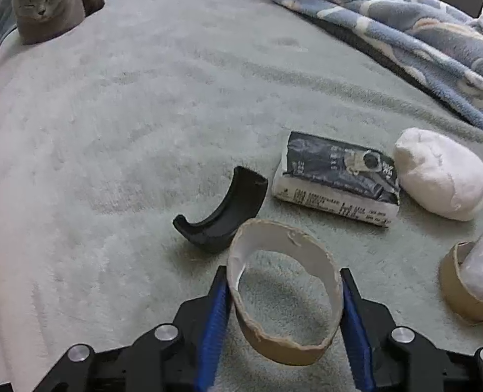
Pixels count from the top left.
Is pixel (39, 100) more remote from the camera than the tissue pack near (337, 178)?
yep
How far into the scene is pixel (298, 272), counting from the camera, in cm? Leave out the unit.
14
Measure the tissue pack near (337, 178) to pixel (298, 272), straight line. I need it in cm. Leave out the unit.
6
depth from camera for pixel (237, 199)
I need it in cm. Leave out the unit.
16
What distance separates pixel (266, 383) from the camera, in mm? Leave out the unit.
107
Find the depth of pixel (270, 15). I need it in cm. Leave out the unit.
49
